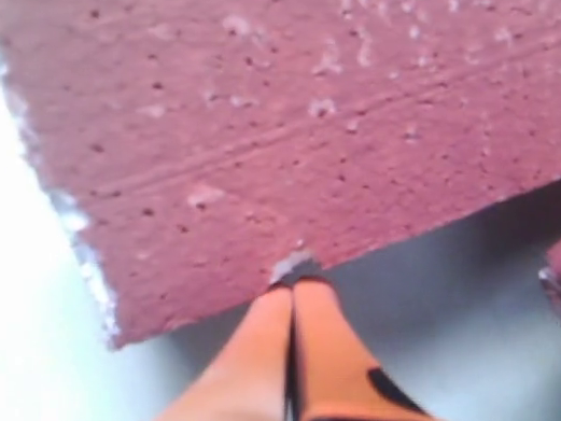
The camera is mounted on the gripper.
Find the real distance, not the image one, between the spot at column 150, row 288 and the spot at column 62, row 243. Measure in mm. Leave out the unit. 62
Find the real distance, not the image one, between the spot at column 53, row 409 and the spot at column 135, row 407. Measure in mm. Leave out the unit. 21
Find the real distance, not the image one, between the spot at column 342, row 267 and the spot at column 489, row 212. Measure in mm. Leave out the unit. 51
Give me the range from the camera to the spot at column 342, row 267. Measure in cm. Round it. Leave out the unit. 16
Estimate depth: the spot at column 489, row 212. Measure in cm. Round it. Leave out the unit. 17
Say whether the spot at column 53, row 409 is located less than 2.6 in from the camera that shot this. Nope
